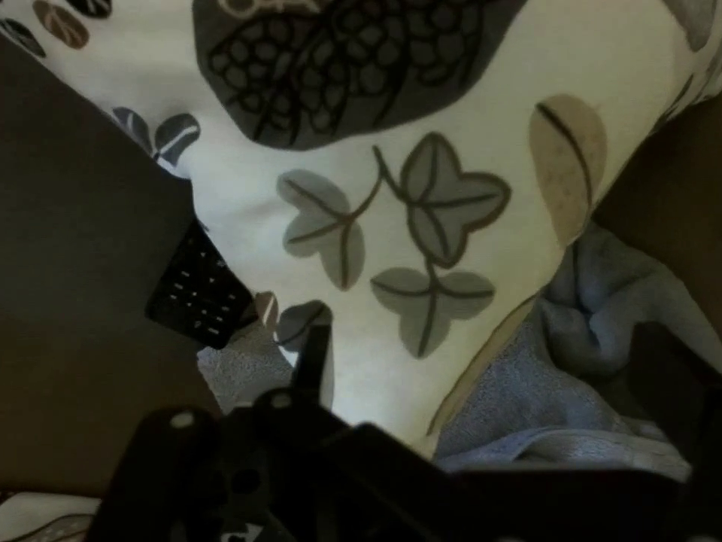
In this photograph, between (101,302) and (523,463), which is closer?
(523,463)

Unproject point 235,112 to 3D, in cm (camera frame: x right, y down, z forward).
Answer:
(-4.5, -5.7, 20.2)

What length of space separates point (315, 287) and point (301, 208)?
0.098 feet

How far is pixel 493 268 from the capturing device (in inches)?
7.81

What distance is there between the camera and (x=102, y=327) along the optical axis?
0.371 metres

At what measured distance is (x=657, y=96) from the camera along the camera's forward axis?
224 mm

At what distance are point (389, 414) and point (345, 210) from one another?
3.07 inches

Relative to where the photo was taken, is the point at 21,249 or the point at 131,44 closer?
the point at 131,44

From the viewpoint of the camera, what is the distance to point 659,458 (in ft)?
1.089

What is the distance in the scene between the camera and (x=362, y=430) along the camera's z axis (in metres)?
0.097

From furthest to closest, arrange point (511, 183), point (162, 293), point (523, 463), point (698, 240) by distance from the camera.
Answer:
point (698, 240) > point (162, 293) > point (511, 183) > point (523, 463)

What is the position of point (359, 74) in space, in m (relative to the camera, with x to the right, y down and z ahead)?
(0.000, -0.065, 0.182)

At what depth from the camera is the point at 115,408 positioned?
0.375 metres

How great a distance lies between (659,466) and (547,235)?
0.214 metres

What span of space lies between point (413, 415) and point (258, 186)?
10.5 centimetres

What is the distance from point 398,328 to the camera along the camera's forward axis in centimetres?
20.1

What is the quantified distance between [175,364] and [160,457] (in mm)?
301

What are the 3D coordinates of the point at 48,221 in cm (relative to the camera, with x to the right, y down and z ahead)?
(-20.0, -3.2, 36.2)

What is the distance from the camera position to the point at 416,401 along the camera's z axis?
0.206 metres

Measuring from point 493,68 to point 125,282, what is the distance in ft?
0.941

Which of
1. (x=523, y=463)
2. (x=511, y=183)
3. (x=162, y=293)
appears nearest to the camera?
(x=523, y=463)

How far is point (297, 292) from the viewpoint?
213 millimetres

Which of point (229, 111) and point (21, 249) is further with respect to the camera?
point (21, 249)
